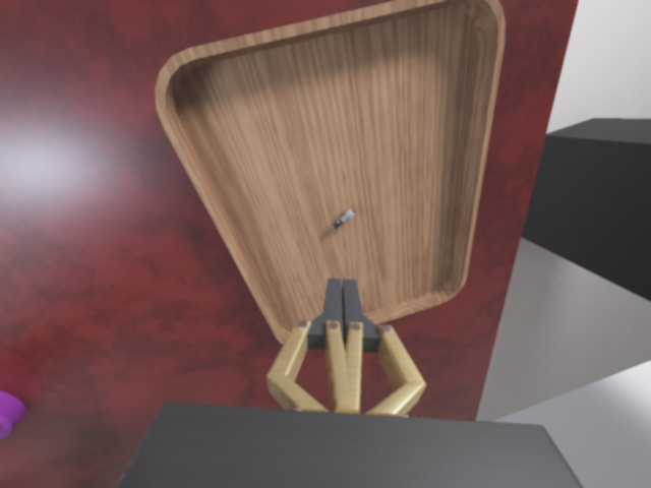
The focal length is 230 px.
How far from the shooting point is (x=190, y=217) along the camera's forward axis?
0.194 meters

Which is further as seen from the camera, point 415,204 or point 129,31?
point 415,204

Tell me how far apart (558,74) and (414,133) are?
138 mm

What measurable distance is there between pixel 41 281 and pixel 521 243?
2124 millimetres

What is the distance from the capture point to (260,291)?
0.235 meters

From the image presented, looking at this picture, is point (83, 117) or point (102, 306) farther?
point (102, 306)

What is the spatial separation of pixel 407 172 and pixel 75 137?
0.252 metres

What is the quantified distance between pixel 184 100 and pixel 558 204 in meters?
1.728

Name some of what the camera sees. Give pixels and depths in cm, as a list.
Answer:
- bolt (344, 218): 21.2 cm
- tray (341, 144): 18.7 cm

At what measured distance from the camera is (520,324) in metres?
2.135

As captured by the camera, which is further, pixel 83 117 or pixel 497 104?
pixel 497 104

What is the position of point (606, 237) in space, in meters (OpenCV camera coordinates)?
(1.327, -0.031, 1.066)

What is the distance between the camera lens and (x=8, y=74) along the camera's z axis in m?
0.133

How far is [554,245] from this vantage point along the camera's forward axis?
4.303 feet

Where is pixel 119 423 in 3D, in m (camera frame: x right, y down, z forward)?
(-0.284, 0.247, 0.311)

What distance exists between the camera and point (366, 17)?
137 millimetres

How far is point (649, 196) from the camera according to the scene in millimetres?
893

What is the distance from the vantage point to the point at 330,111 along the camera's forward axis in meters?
0.173
